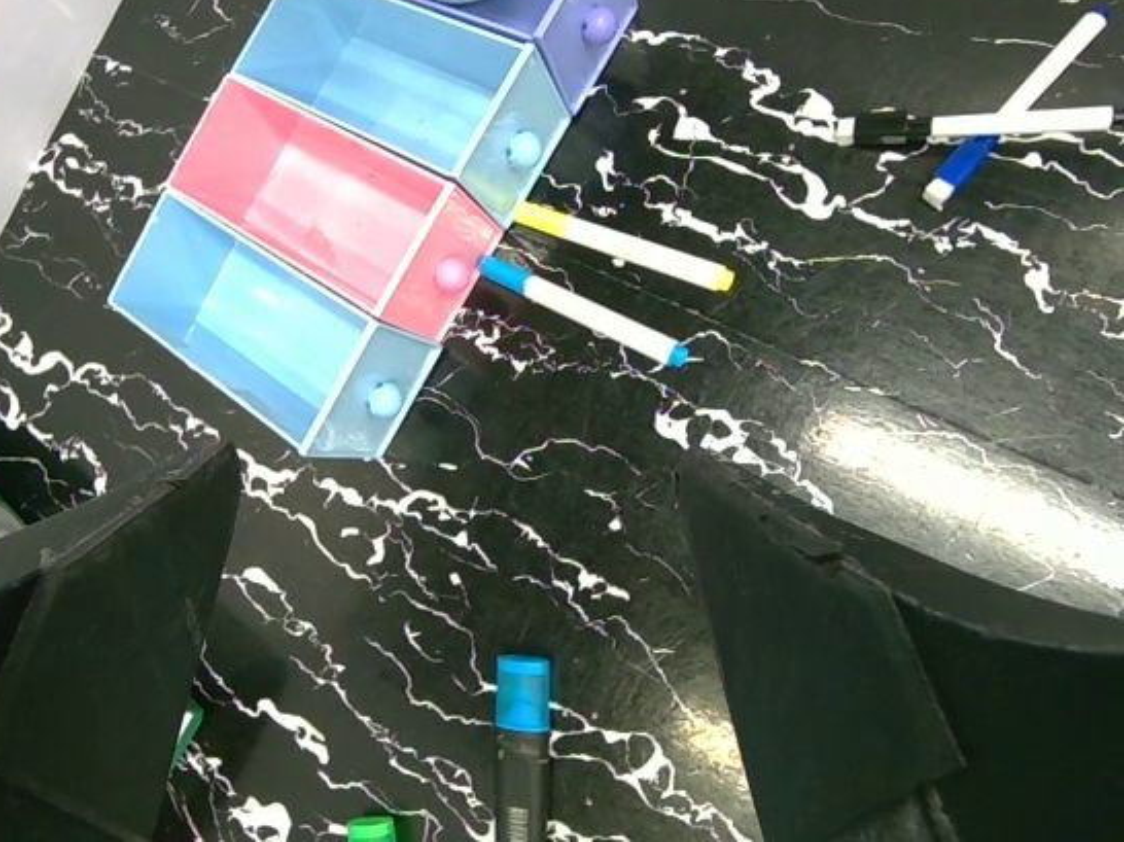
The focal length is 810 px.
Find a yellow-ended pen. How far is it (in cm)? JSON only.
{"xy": [614, 243], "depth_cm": 42.4}
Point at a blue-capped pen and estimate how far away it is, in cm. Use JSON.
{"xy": [956, 171], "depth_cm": 36.4}
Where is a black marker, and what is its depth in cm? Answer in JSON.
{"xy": [521, 719], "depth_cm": 38.3}
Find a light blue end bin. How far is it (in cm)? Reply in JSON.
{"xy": [274, 342], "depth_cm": 49.1}
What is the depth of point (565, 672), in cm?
39.7
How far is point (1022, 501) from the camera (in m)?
0.342
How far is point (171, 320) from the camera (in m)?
0.477
